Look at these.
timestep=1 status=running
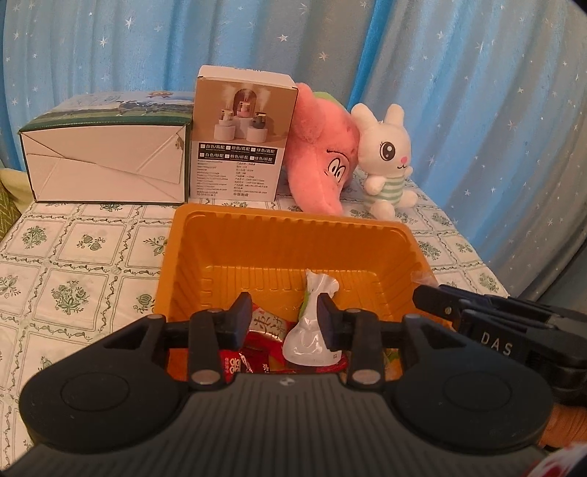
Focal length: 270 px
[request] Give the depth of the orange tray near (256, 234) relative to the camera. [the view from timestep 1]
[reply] Close to 29.1 cm.
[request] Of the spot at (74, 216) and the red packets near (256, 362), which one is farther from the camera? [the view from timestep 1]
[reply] The spot at (74, 216) is more distant.
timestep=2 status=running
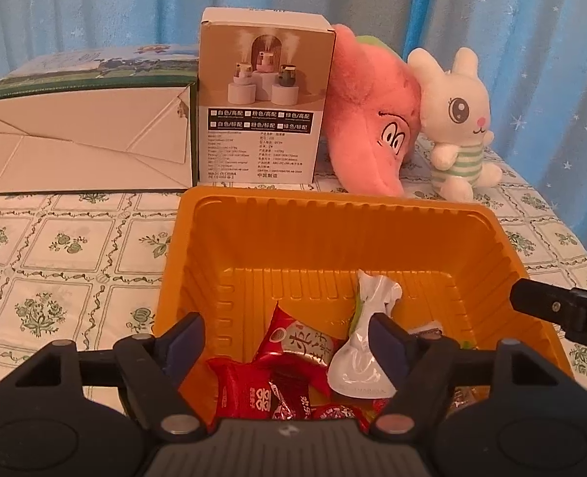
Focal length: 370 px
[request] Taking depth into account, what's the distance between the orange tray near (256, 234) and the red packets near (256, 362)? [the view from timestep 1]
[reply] 13.3 cm or so.
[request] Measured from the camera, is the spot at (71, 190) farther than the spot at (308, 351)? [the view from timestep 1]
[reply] Yes
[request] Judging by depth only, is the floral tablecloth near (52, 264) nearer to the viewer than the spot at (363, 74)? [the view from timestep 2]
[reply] Yes
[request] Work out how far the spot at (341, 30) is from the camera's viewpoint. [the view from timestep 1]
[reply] Around 43.4 cm.
